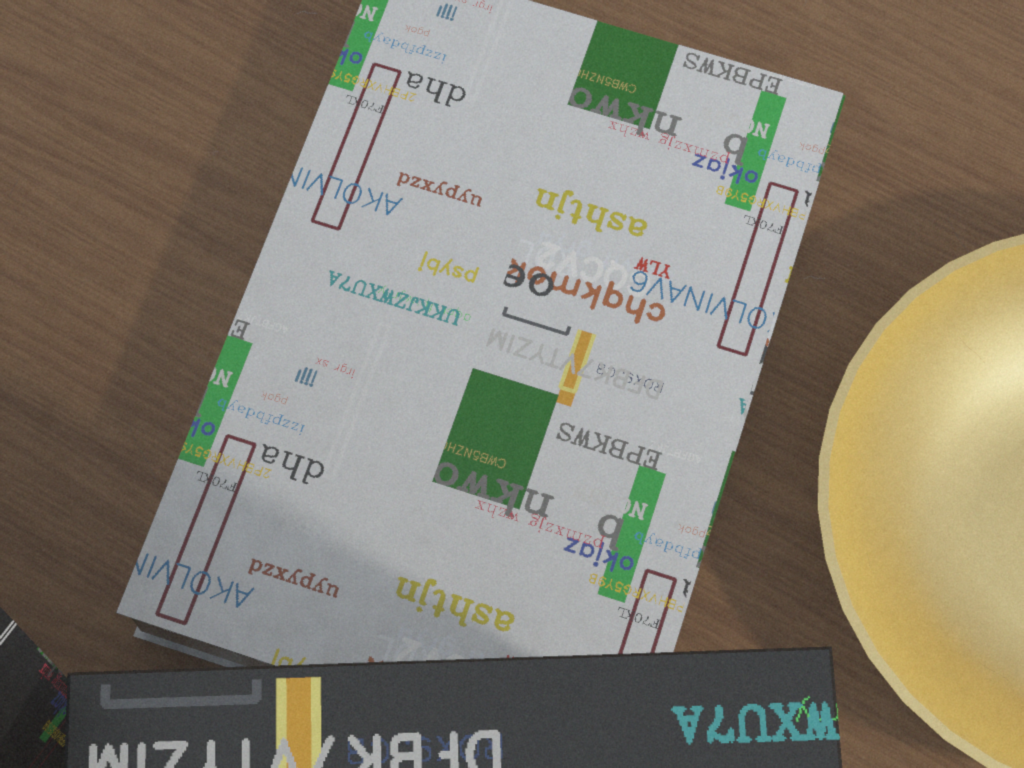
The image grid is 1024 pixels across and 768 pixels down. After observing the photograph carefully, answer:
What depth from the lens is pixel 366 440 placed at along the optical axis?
61.8 centimetres

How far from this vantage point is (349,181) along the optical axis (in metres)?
0.645

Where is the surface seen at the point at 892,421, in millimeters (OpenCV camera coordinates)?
(113, 11, 636)

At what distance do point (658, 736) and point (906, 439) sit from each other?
0.243m

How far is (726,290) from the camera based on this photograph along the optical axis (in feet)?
2.082

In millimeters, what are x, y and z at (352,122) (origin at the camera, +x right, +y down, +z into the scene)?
(-49, -80, 652)

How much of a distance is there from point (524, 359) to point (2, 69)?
203 millimetres

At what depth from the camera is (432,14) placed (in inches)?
26.16

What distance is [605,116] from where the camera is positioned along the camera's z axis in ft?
2.143

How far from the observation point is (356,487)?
61.4 centimetres

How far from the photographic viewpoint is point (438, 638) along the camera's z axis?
1.965ft

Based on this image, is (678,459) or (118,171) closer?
(678,459)

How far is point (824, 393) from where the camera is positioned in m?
0.656

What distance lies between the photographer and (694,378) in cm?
62.5

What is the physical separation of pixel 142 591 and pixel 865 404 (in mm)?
215

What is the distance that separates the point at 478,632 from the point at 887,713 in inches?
4.88

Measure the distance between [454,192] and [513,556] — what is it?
114mm

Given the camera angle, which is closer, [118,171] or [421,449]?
[421,449]

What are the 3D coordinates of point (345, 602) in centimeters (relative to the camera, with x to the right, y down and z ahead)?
(-4.7, 6.1, 60.2)

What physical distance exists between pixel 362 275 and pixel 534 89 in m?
0.080
